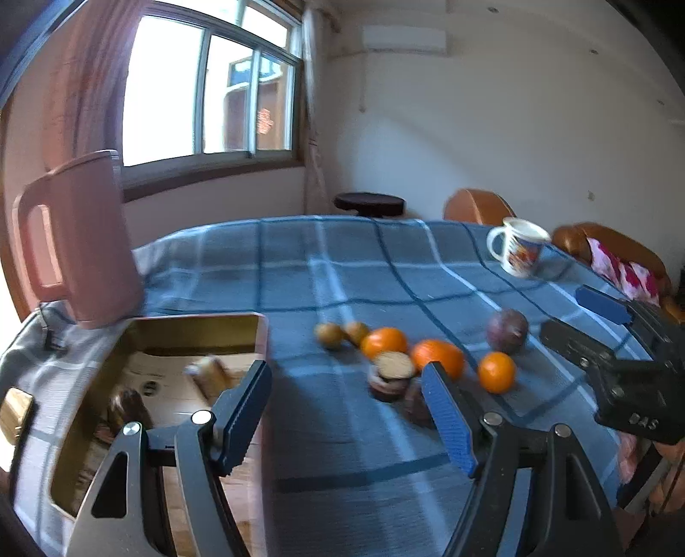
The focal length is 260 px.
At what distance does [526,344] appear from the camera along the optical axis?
25.4cm

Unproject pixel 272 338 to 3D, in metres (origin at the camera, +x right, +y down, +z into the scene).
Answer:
(-0.073, 0.044, 0.258)

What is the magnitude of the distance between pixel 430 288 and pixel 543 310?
196 mm

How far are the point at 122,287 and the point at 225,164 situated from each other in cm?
139.0

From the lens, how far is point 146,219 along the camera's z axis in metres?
0.885

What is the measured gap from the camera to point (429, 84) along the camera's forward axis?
1.768 m

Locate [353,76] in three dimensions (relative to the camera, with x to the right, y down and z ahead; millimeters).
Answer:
(89, -2151, 1918)

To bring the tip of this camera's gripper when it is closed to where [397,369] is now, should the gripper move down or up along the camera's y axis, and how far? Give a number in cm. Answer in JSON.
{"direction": "down", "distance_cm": 2.2}

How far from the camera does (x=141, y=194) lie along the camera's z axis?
81.9 cm

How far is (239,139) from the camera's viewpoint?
4.876ft

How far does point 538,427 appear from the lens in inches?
6.22

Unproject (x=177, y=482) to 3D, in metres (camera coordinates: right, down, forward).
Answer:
(-0.111, 0.124, 0.114)

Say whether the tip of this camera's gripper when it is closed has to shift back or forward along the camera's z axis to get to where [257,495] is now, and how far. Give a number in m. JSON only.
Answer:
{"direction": "back", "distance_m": 0.042}

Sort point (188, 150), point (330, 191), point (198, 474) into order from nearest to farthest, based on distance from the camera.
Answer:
1. point (198, 474)
2. point (188, 150)
3. point (330, 191)

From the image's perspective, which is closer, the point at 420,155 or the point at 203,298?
the point at 203,298

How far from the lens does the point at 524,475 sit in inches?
4.85

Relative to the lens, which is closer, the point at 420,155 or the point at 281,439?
the point at 281,439

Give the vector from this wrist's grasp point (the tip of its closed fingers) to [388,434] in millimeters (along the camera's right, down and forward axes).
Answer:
(32, 65, 37)

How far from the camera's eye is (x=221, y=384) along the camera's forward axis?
0.582 feet

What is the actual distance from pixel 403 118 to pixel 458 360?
100.41 inches

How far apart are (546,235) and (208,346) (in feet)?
1.851

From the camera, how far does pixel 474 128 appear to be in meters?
1.856

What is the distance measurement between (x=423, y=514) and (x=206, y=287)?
35.4 cm

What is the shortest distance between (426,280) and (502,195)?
7.786 ft

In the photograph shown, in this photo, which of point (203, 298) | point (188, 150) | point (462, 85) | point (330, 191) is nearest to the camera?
point (203, 298)

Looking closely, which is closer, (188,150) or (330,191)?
(188,150)

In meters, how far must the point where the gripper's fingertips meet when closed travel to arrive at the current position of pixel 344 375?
0.096
